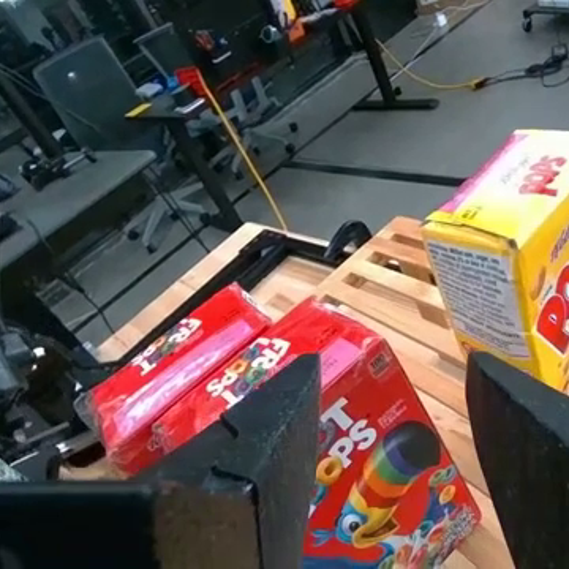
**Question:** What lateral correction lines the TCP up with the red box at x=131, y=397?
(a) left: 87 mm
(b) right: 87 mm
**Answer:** (a) left: 87 mm

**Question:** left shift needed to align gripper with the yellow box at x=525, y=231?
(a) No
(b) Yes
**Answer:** (a) No

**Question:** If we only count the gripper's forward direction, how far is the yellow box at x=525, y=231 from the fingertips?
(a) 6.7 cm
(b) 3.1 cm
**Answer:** (a) 6.7 cm

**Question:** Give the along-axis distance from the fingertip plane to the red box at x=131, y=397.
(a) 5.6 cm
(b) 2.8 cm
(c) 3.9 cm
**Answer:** (a) 5.6 cm

